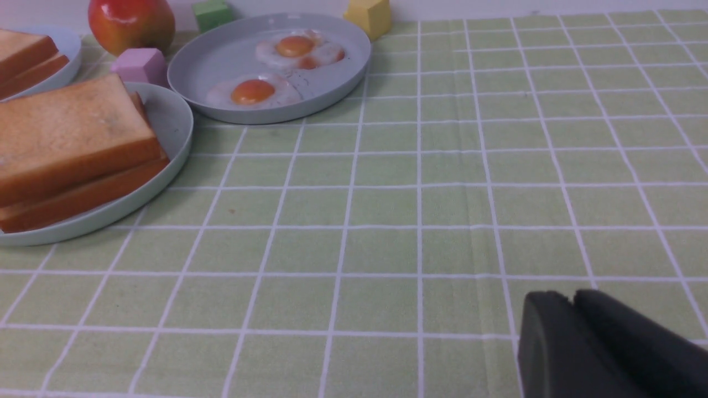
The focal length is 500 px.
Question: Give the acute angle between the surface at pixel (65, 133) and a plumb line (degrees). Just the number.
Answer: 85

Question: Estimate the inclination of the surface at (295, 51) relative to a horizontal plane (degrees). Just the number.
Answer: 7

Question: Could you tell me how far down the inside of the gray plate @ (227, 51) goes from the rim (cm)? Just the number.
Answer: 1.4

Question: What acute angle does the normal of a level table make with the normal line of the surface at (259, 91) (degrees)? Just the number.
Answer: 7

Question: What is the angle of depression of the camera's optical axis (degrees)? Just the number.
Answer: 43

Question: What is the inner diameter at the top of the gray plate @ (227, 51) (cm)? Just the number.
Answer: 17.4

